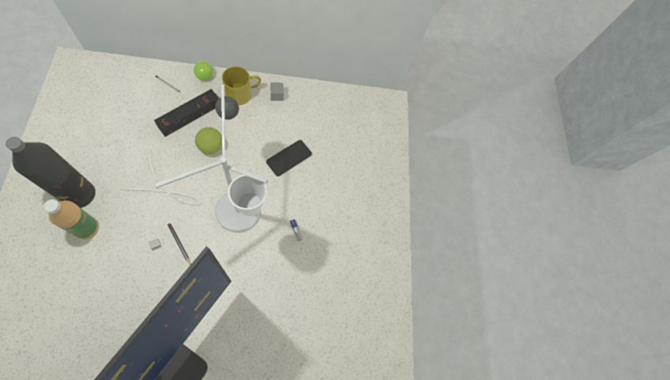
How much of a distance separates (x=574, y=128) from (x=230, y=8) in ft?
7.382

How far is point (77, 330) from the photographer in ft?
3.337

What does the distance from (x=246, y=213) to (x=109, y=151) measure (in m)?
0.599

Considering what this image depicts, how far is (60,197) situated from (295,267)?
0.651m

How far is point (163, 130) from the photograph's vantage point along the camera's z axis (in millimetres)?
1209

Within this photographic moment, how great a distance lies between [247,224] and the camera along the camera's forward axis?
1.164 meters

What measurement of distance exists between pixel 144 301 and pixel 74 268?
0.209 meters

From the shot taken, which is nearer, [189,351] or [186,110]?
[189,351]

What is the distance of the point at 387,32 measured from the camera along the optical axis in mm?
1333

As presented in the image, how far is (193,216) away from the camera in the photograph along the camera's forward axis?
3.822 ft

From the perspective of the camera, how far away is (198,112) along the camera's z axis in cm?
125.7

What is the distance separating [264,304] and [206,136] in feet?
1.694

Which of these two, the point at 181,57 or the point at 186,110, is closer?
the point at 186,110

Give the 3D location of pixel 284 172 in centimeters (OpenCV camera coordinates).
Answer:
(-16.0, -5.3, 124.9)

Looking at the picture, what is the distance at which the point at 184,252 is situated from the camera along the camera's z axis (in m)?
1.114

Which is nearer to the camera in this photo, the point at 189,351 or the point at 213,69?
the point at 189,351

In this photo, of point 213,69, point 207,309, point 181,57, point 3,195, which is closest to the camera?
point 207,309

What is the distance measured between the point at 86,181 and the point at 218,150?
365mm

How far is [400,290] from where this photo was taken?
3.833 feet

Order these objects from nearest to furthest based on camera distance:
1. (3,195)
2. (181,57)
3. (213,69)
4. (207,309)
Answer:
(207,309) < (3,195) < (213,69) < (181,57)

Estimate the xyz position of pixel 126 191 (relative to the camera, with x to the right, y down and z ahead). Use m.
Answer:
(-0.613, 0.006, 1.165)

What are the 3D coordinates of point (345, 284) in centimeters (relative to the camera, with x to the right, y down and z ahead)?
(3.1, 27.4, 115.3)

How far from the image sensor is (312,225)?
1205 millimetres
